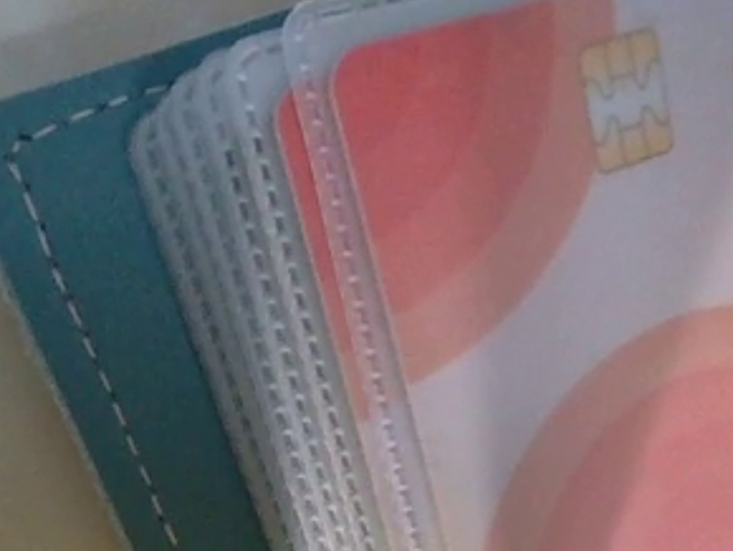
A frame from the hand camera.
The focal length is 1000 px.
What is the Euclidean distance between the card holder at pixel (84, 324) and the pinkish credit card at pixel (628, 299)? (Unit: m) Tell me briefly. Around 0.048 meters, point to point.
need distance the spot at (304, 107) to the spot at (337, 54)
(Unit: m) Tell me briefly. 0.005 meters or so.
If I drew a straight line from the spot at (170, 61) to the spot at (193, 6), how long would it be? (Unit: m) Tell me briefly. Looks like 0.006 meters.
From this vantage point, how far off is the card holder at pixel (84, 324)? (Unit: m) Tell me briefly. Maybe 0.084 meters.
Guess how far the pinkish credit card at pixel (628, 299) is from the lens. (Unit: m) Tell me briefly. About 0.090 meters from the camera.
